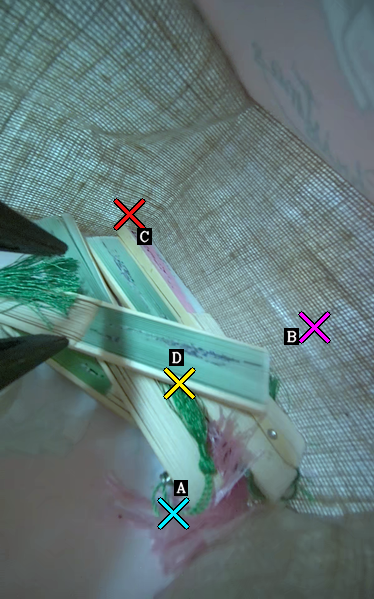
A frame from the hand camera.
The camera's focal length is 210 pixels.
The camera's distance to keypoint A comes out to 123 millimetres.
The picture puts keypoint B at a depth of 151 millimetres.
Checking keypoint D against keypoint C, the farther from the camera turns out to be keypoint C.
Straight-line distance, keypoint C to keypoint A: 235 millimetres.
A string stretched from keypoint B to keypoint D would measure 100 millimetres.
